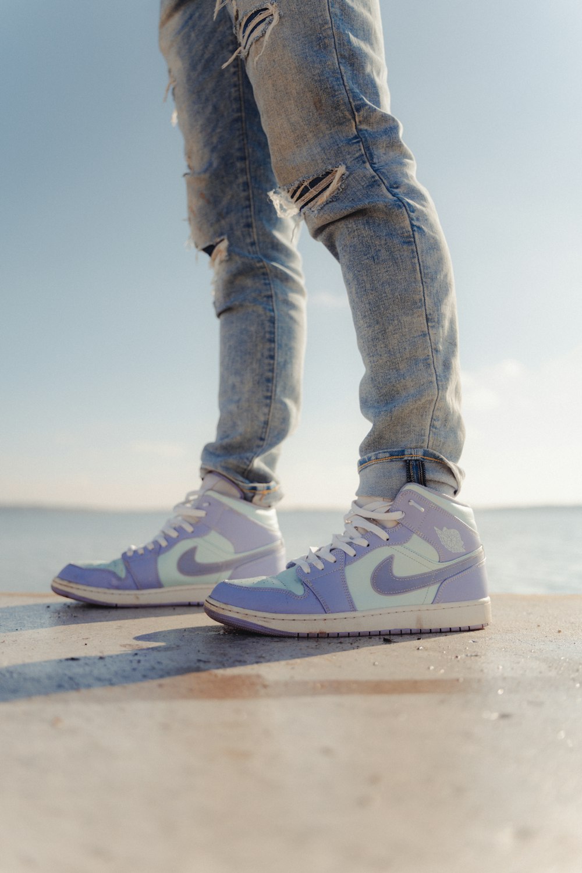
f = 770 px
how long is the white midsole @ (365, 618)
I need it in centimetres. I make the white midsole @ (365, 618) about 28.2 cm.
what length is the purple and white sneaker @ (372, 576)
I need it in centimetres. It comes to about 29.2 cm.
